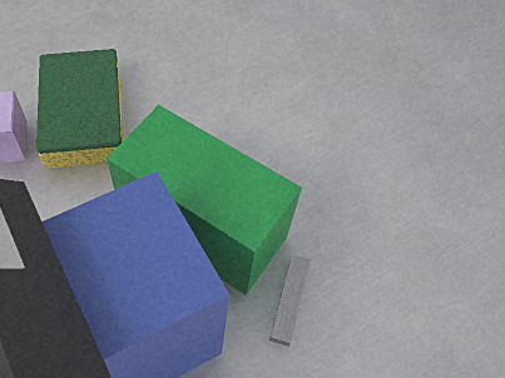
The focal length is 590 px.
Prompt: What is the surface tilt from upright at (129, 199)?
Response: 90 deg.

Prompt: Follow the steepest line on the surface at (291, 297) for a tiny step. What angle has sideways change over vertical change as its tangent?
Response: 90 deg.

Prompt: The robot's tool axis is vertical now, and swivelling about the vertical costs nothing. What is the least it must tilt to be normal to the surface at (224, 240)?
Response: 89 deg.

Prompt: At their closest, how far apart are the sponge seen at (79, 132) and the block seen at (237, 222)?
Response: 1.0 in.

